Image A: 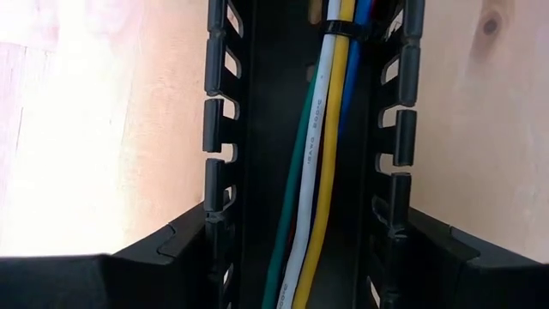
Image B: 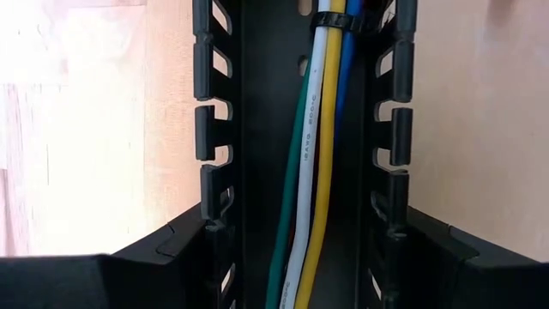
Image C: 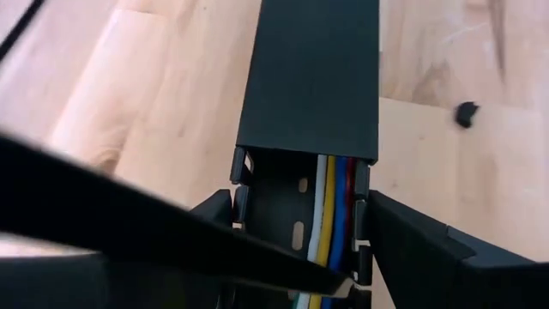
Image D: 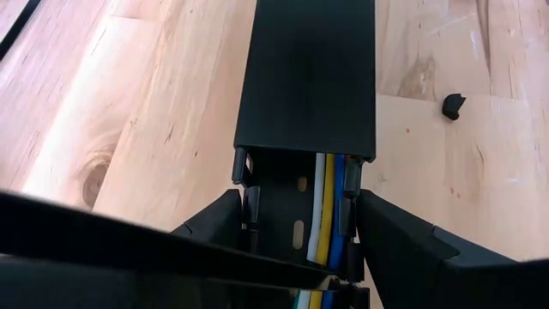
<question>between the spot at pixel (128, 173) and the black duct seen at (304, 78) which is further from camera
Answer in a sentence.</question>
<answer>For the spot at pixel (128, 173) versus the black duct seen at (304, 78), the deeper object is the spot at pixel (128, 173).</answer>
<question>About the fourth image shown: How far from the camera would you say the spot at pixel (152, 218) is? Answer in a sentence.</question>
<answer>Looking through the camera, the spot at pixel (152, 218) is about 14.3 cm away.</answer>
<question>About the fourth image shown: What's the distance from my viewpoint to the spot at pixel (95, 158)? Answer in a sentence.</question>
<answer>From the look of it, the spot at pixel (95, 158) is 15.5 cm from the camera.</answer>
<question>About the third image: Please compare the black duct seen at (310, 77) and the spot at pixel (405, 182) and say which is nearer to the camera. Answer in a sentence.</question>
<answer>Weighing the black duct seen at (310, 77) against the spot at pixel (405, 182) for camera distance, the nearer is the black duct seen at (310, 77).</answer>
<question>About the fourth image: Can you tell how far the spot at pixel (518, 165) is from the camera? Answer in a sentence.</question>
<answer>From the look of it, the spot at pixel (518, 165) is 14.1 cm from the camera.</answer>
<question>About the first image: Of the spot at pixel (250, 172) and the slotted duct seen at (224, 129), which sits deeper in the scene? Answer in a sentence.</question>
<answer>Of the spot at pixel (250, 172) and the slotted duct seen at (224, 129), the camera is farther from the spot at pixel (250, 172).</answer>
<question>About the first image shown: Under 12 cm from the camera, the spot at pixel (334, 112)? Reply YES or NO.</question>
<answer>YES</answer>
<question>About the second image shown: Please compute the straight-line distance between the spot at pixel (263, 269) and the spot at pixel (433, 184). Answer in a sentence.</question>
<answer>The spot at pixel (433, 184) lies at a distance from the spot at pixel (263, 269) of about 7.2 cm.</answer>
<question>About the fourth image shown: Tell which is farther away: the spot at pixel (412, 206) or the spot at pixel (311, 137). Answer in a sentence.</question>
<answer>Of the pair the spot at pixel (412, 206) and the spot at pixel (311, 137), the one farther out is the spot at pixel (412, 206).</answer>
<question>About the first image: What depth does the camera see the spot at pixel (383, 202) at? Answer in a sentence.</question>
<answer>The depth at the spot at pixel (383, 202) is 8.5 cm.</answer>
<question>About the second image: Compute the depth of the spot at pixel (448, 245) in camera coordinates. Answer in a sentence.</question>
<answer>Seen from the camera, the spot at pixel (448, 245) lies at a depth of 6.4 cm.</answer>
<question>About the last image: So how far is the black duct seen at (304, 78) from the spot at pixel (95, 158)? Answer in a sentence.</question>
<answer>A straight line from the black duct seen at (304, 78) to the spot at pixel (95, 158) would be 12.7 cm long.</answer>
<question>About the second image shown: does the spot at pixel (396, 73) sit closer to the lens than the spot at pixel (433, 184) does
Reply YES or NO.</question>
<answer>YES</answer>
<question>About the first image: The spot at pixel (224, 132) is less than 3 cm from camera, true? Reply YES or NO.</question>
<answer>NO</answer>
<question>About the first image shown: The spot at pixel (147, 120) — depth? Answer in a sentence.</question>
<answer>The camera is separated from the spot at pixel (147, 120) by 11.8 cm.</answer>
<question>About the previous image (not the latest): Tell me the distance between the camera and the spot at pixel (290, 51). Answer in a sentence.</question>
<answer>The depth at the spot at pixel (290, 51) is 10.8 cm.</answer>
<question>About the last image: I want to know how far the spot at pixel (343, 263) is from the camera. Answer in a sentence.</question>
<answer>The distance between the lens and the spot at pixel (343, 263) is 9.7 cm.</answer>
